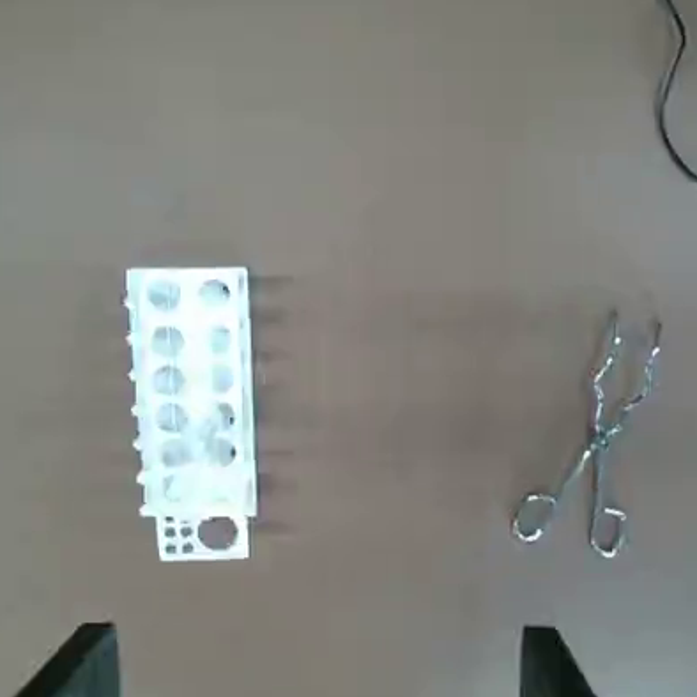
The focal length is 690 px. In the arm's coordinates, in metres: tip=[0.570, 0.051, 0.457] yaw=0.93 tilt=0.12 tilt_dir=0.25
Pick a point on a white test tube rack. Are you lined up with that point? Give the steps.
White test tube rack: at (190, 411)
Going straight down, the gripper lands at: (311, 366)
Error right in the picture ≈ -0.091 m
Error up in the picture ≈ -0.019 m
Picture right, in the arm's axes = (cos(yaw), sin(yaw)) = (cos(0.93), sin(0.93)) = (0.598, 0.802)
Picture up, in the arm's axes = (-sin(yaw), cos(yaw)) = (-0.802, 0.598)
Move = error right × picture right + error up × picture up = -0.091 × (0.598, 0.802) + (-0.019) × (-0.802, 0.598) = (-0.039, -0.084) m
New position = tip + move = (0.570, 0.051) + (-0.039, -0.084) = (0.531, -0.033) m
Distance to move = √((-0.039)² + (-0.084)²) = 0.093 m
Lined up (within 0.02 m)? 0.093 ≥ 0.02, so no
